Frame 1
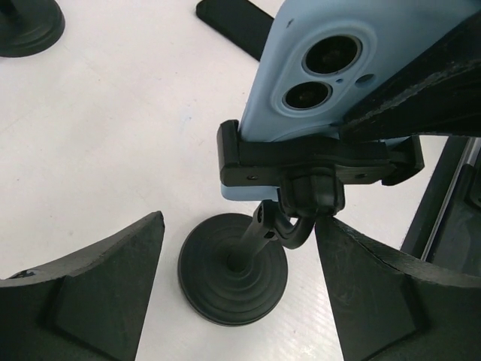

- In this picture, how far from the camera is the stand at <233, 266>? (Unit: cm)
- 29.5 centimeters
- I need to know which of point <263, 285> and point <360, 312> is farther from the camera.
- Point <263, 285>
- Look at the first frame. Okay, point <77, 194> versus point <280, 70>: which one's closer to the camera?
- Point <280, 70>
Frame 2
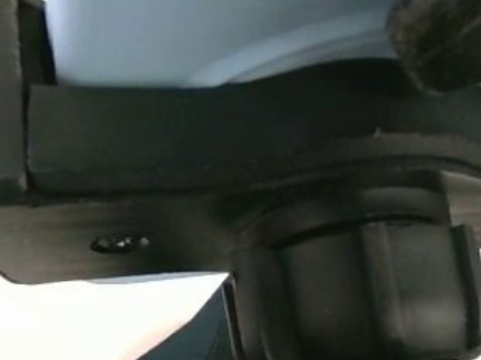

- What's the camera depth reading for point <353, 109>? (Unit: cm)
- 6.8 centimeters
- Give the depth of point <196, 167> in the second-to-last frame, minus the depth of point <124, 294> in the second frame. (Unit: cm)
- 7.8 centimeters
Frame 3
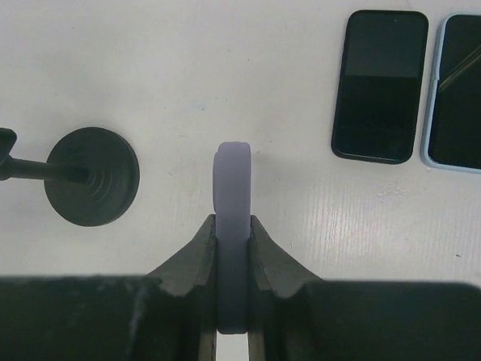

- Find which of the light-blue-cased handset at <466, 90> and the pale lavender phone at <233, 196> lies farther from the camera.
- The light-blue-cased handset
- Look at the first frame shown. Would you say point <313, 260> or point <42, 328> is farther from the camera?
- Point <313, 260>
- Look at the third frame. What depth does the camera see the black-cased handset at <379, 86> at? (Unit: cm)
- 30.9 centimeters
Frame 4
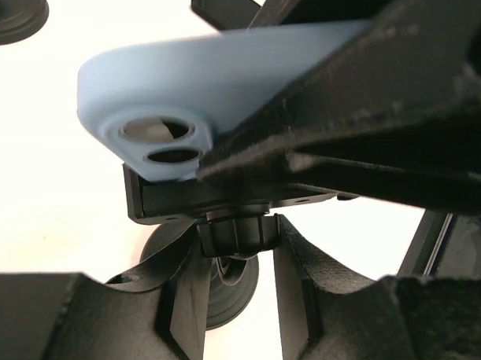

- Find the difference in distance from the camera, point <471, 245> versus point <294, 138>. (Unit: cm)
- 29.5 centimeters
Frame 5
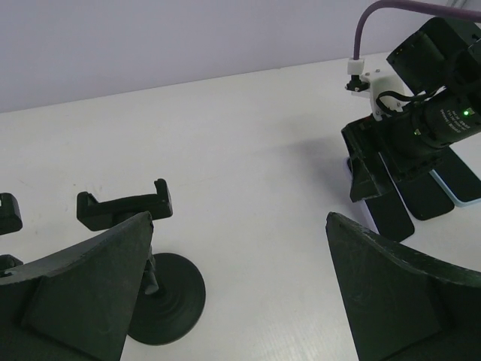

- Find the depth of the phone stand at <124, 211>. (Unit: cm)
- 23.6 centimeters
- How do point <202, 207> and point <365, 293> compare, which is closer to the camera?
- Point <365, 293>
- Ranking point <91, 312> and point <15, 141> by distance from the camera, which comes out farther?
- Point <15, 141>
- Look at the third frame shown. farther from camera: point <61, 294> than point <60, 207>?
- No
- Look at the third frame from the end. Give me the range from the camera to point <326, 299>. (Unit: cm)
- 3.3 centimeters
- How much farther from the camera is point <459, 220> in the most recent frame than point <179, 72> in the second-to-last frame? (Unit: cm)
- 42.0 centimeters
